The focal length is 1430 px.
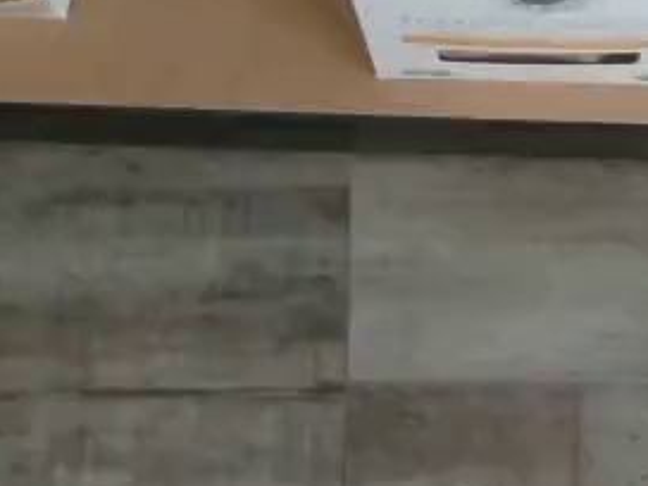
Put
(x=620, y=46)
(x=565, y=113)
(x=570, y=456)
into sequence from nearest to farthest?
(x=620, y=46)
(x=565, y=113)
(x=570, y=456)

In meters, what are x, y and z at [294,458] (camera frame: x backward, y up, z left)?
(-0.598, -0.089, 0.012)

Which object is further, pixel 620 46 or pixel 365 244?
pixel 365 244

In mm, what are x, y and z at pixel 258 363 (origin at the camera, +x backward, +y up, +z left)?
(-605, -50, 27)

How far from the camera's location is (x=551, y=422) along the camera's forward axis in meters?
0.588

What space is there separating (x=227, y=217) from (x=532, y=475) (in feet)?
0.551

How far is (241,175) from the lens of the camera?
0.618 metres

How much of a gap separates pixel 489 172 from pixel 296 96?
0.343ft

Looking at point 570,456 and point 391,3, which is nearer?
point 391,3

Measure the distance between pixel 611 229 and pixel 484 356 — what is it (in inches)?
2.98

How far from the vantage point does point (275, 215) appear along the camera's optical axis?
0.614 m

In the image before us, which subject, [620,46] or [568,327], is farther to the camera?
[568,327]

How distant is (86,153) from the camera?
628 millimetres

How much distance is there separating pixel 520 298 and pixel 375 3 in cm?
19.6

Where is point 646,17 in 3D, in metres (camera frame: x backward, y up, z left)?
(-0.443, 0.071, -0.101)

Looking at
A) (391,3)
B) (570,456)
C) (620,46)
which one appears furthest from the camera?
(570,456)

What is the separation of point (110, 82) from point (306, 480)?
0.179m

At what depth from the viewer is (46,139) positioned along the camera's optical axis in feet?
2.059

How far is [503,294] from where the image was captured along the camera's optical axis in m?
0.598

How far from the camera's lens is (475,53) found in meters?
0.493

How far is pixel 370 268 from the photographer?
0.606 m

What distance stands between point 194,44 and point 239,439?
0.542ft

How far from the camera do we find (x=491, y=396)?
0.592m
